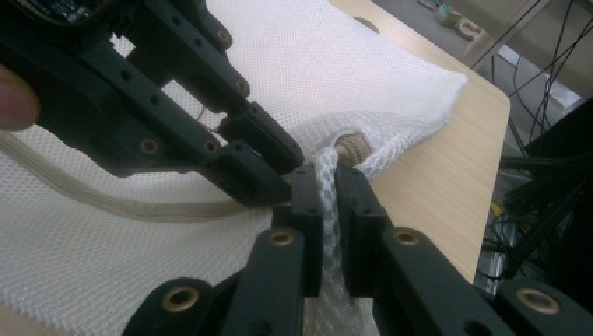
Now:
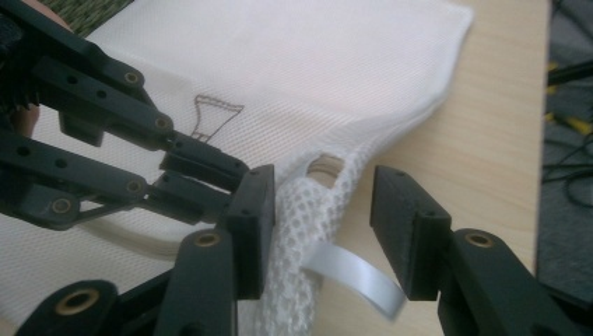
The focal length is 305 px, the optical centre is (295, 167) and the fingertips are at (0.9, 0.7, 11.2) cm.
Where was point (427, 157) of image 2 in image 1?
[404, 189]
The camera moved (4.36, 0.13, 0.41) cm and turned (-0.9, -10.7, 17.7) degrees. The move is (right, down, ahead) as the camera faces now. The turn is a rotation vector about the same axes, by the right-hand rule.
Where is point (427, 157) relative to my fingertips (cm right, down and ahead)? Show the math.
Same point in image 1: (404, 189)
Lens distortion: small
Corrected for the turn = (404, 189) rotated by (0.9, 10.7, -17.7) degrees = (474, 139)
Parallax in x = 474 - 427 = 47 px
Pixels from centre = 474 - 295 = 179 px
Depth = (focal length * move right - pixels from centre * move ahead) / parallax = (305 * 4.36 - 179 * 0.41) / 47 = (1329.8 - 73.39) / 47 = 1256.41 / 47 = 26.7 cm
Right of the camera = (x - centre x) * depth / focal length = (427 - 295) * 26.7 / 305 = 11.6 cm
Down from the camera = (y - centre y) * depth / focal length = (157 - 167) * 26.7 / 305 = -0.9 cm
From the fingertips = (right, down, depth) - fingertips = (11.6, -0.9, 26.7) - (0.9, 0.7, 11.2) = (10.7, -1.6, 15.5) cm
Would the fingertips close on that exact spot? no
